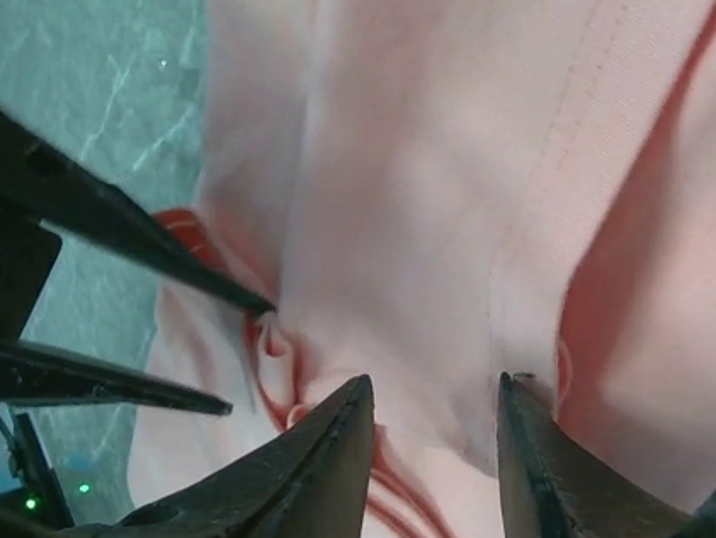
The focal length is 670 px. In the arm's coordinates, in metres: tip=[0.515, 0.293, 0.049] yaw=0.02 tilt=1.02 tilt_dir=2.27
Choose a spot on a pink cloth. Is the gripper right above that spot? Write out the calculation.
Pink cloth: at (616, 152)
Spot straight below the gripper: (477, 381)
Error right in the picture ≈ 0.038 m
Error up in the picture ≈ 0.050 m
Picture right, in the arm's axes = (cos(yaw), sin(yaw)) = (cos(0.02), sin(0.02)) = (1.000, 0.020)
Picture up, in the arm's axes = (-sin(yaw), cos(yaw)) = (-0.020, 1.000)
Move = error right · picture right + error up · picture up = 0.038 · (1.000, 0.020) + 0.050 · (-0.020, 1.000) = (0.037, 0.051) m
Goal = tip + move = (0.515, 0.293) + (0.037, 0.051) = (0.552, 0.344) m
Distance to move = √(0.037² + 0.051²) = 0.063 m
Lined up (within 0.02 m)? 0.063 ≥ 0.02, so no
